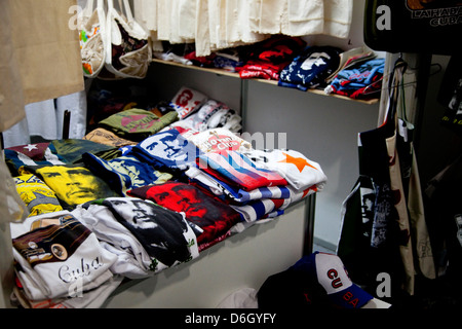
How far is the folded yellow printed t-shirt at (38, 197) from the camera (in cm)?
123.7
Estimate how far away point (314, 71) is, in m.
2.006
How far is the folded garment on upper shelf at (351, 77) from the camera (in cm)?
183.2
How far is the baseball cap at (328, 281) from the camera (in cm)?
139.5
